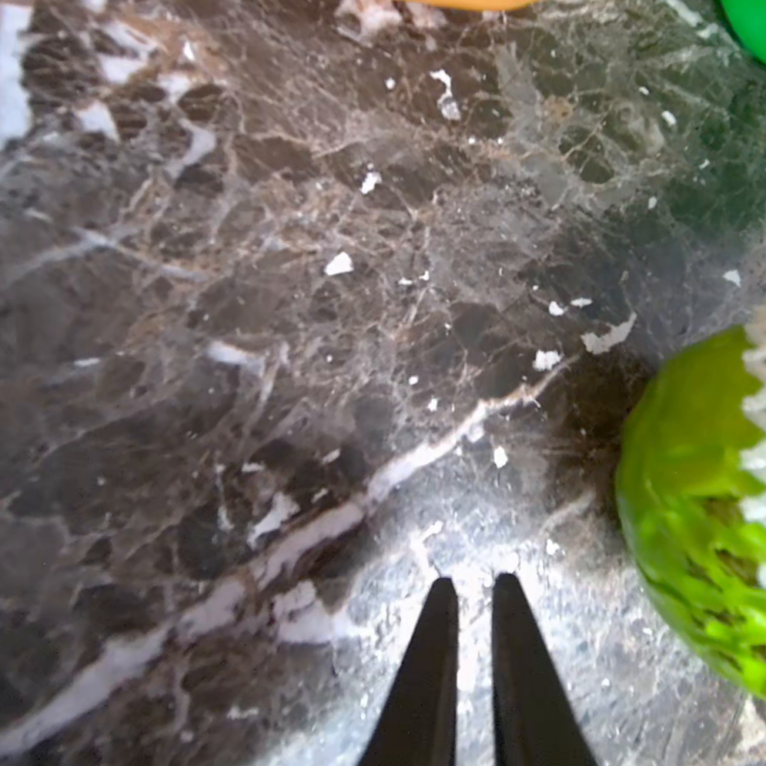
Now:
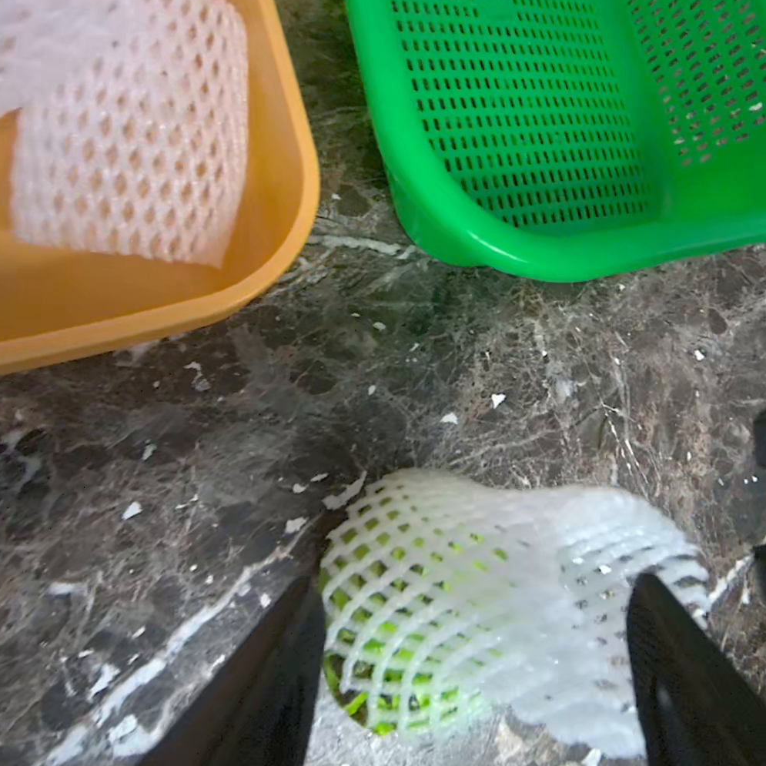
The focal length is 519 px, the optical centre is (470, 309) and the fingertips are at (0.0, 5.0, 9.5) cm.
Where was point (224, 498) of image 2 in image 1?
[463, 290]
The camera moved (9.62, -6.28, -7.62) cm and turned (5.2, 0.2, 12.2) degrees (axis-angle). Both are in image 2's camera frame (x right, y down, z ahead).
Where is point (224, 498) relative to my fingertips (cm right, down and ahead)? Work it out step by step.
Match in image 1: (463, 290)
Lens distortion: small
Without the rotation = (463, 290) rotated by (-5.2, -0.2, -12.2) degrees = (462, 339)
Parallax in x = 462 − 224 = 238 px
Pixels from centre = 462 − 470 = -8 px
Depth = (focal length × move right − pixels from centre × move ahead) ÷ parallax = (519 × 9.62 − (-8) × (-7.62)) ÷ 238 = (4992.78 − 60.96) ÷ 238 = 4931.82 ÷ 238 = 20.7 cm
Right of the camera ≈ -9.8 cm
Down from the camera ≈ 7.1 cm
Offset = (right, down, depth) − fingertips = (-9.8, 7.1, 20.7) − (0.0, 5.0, 9.5) = (-9.8, 2.1, 11.2) cm
Between the fingers? no
